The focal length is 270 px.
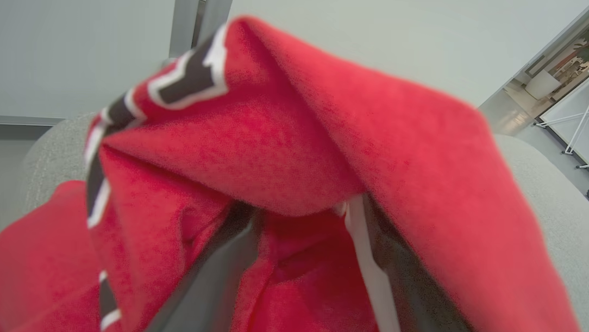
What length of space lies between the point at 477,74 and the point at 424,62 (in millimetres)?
244

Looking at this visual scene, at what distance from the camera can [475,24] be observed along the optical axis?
0.61 metres

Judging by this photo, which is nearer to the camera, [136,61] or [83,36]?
[83,36]

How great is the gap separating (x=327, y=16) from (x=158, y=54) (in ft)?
1.00

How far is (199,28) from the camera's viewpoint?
0.44 meters

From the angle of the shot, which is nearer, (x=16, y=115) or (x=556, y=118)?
(x=16, y=115)

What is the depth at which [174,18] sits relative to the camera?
1.366 feet

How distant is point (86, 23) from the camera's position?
0.38 metres

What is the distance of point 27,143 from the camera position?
1.624ft

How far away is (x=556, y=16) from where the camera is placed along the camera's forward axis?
2.214 feet

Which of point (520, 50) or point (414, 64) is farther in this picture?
point (520, 50)

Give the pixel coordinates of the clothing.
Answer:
(304, 152)

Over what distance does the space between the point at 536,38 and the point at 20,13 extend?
3.754 feet

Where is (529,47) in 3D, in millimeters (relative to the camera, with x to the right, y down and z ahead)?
(704, -355, 749)

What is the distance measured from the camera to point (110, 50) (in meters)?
0.42

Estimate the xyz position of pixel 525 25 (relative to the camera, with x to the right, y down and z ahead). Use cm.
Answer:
(61.9, -37.7, 66.8)

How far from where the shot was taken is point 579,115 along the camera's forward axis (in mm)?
2496

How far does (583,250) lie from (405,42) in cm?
50.5
